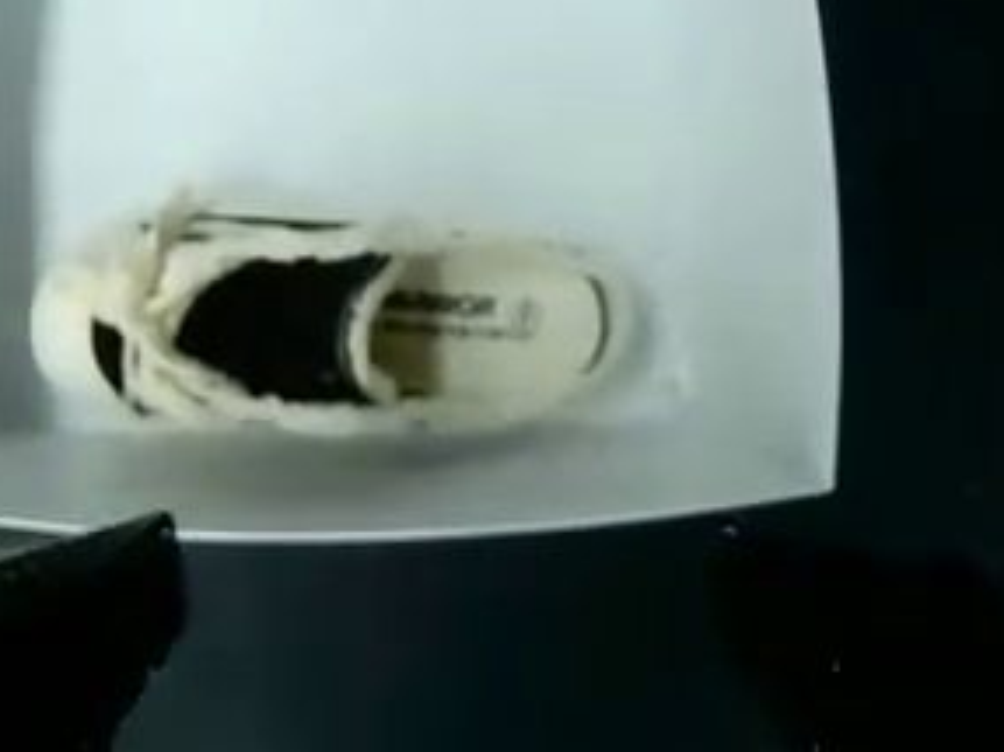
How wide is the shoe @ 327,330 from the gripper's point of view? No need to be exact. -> about 7 cm
